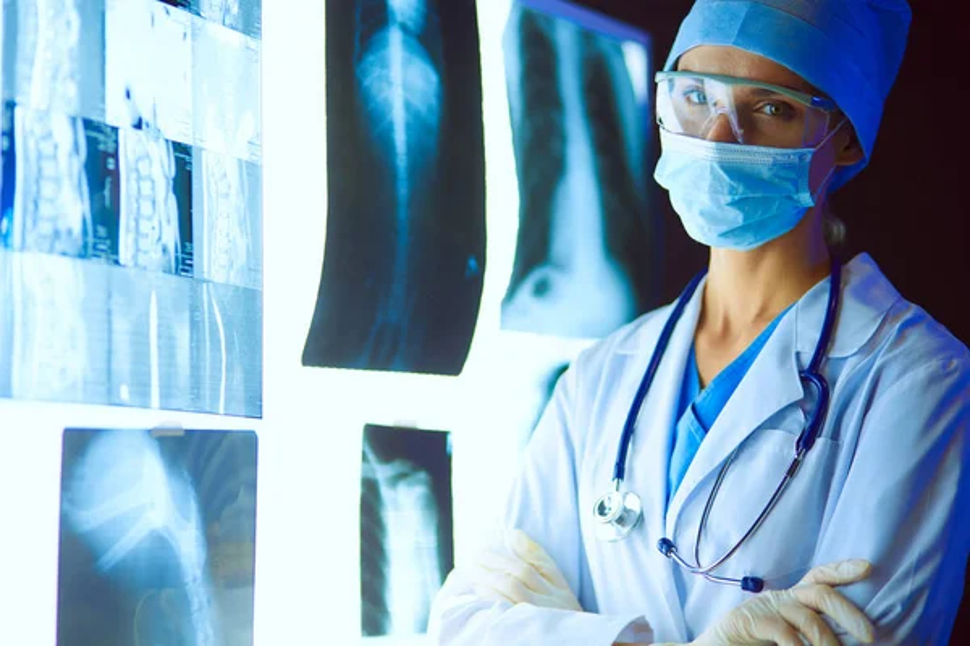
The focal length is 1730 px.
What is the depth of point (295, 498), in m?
1.49
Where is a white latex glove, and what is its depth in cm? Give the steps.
Position in the image: (518, 575)
Edge pixels: (456, 569), (574, 595)
Apparent size = sqrt((574 - 456)**2 + (595 - 569)**2) = 121 px
True size ~ 10.5 cm
Distance = focal length * true size / apparent size = 1730 * 10.5 / 121 = 150.1 cm
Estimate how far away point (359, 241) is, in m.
1.55
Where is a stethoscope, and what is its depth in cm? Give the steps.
Position in the image: (629, 504)
Edge pixels: (619, 540), (839, 265)
Apparent size = sqrt((839 - 619)**2 + (540 - 265)**2) = 352 px
True size ~ 30.6 cm
Distance = focal length * true size / apparent size = 1730 * 30.6 / 352 = 150.4 cm
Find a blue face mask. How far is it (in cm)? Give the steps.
Position in the image: (736, 189)
Edge pixels: (655, 178), (817, 196)
Apparent size = sqrt((817 - 655)**2 + (196 - 178)**2) = 163 px
True size ~ 14.3 cm
Distance = focal length * true size / apparent size = 1730 * 14.3 / 163 = 151.8 cm
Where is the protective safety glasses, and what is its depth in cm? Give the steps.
Position in the image: (741, 110)
Edge pixels: (657, 97), (828, 123)
Apparent size = sqrt((828 - 657)**2 + (123 - 97)**2) = 173 px
True size ~ 15.4 cm
Distance = focal length * true size / apparent size = 1730 * 15.4 / 173 = 154.0 cm
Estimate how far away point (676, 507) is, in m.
1.49
